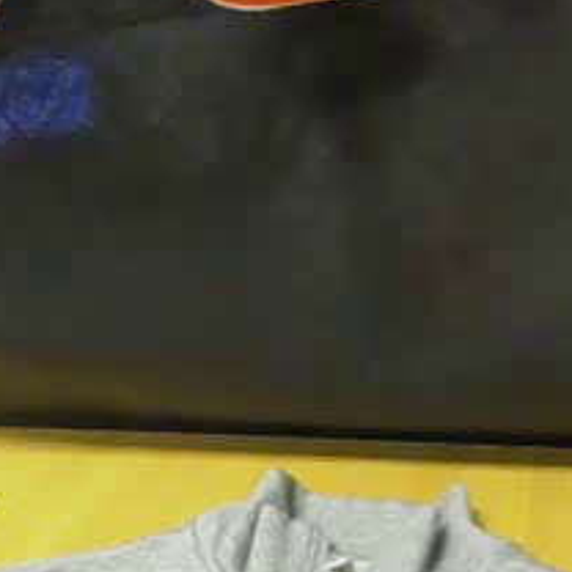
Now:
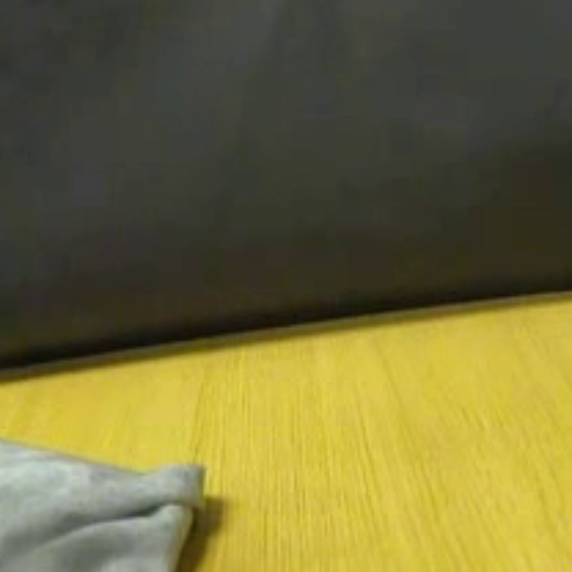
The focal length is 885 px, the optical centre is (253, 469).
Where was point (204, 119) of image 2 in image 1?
out of view
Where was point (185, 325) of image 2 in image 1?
out of view
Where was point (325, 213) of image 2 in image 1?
out of view
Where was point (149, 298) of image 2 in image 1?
out of view
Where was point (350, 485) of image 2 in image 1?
out of view
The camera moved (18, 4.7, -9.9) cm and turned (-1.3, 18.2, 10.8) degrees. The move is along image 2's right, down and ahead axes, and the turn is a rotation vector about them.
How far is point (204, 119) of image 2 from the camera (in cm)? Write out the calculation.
Same point in image 1: out of view, so can't triangulate
Depth by eye ~ 58.2 cm
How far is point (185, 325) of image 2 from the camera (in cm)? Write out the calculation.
Same point in image 1: out of view, so can't triangulate
Depth by eye ~ 67.8 cm
